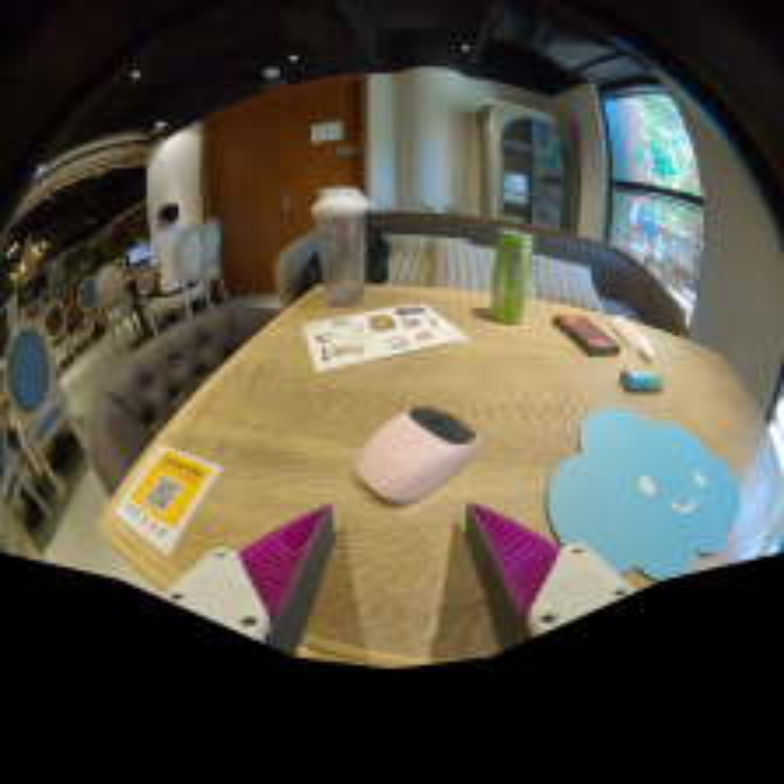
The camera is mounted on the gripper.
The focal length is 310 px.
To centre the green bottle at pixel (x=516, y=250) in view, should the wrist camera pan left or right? right
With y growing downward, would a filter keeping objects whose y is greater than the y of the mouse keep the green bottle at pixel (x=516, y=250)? no
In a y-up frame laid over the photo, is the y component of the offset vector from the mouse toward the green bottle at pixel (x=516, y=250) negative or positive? positive
